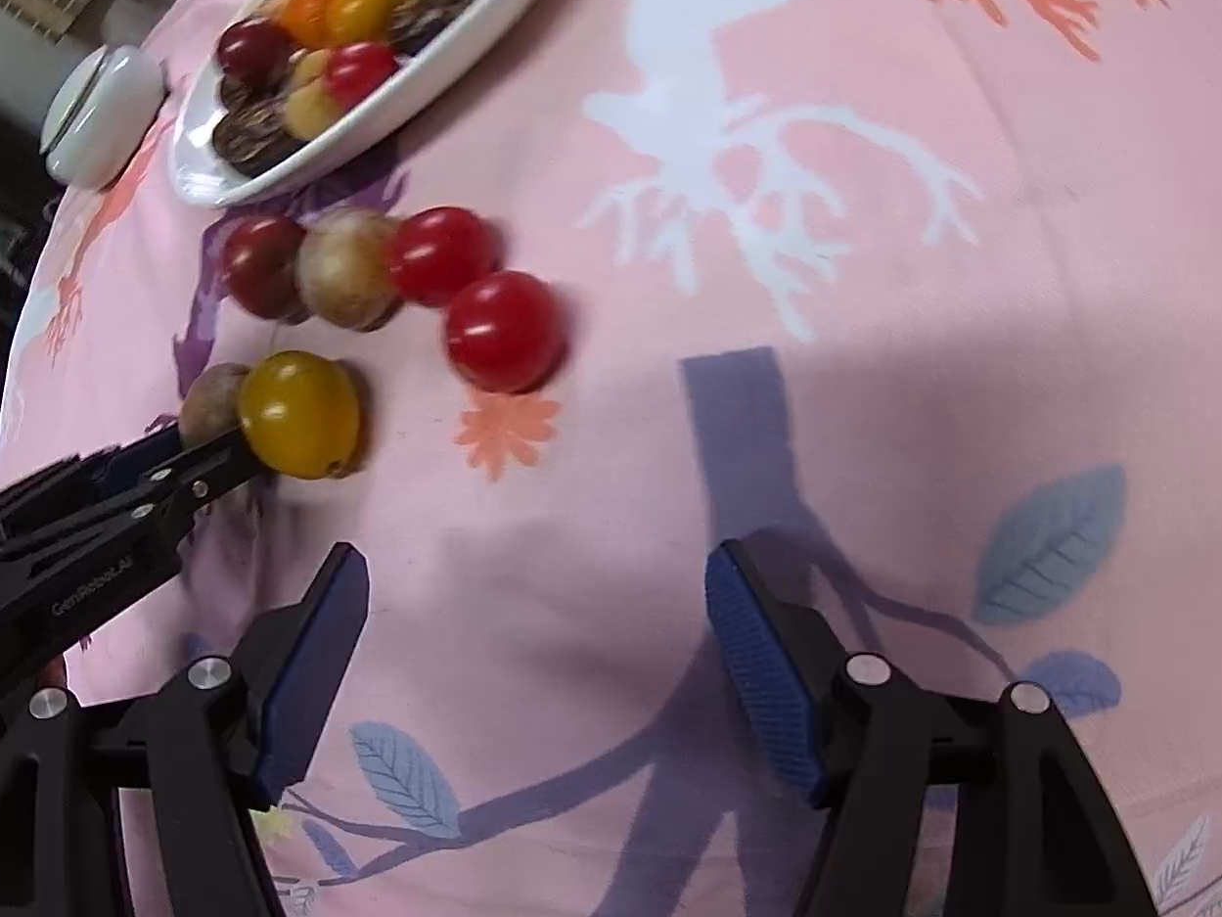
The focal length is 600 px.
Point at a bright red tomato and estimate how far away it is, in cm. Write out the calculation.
Location: (501, 326)
Edge pixels: (485, 277), (523, 391)
Span in pixels = √((523 - 485)² + (391 - 277)²) = 120 px
True span ≈ 3.1 cm
Distance from the camera = focal length · true span / span in pixels = 600 · 3.1 / 120 = 15.5 cm
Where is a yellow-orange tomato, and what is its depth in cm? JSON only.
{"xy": [305, 8], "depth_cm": 23.7}
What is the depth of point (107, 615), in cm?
11.8
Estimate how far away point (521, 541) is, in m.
0.154
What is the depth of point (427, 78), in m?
0.184
